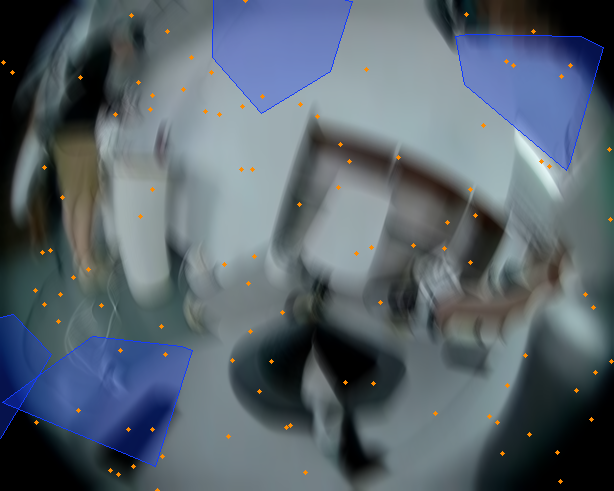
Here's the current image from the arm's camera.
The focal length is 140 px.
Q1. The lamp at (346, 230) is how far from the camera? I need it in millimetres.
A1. The lamp at (346, 230) sits about 241 millimetres away.

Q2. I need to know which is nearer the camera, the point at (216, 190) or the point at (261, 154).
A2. Should be the point at (261, 154).

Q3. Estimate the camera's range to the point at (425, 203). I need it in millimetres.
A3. Roughly 474 millimetres from the viewpoint.

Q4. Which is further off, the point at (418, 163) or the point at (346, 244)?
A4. The point at (418, 163) is the more distant one.

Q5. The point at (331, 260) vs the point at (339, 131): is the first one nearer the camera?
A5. Yes

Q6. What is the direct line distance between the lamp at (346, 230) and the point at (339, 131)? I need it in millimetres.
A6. It's about 379 millimetres.

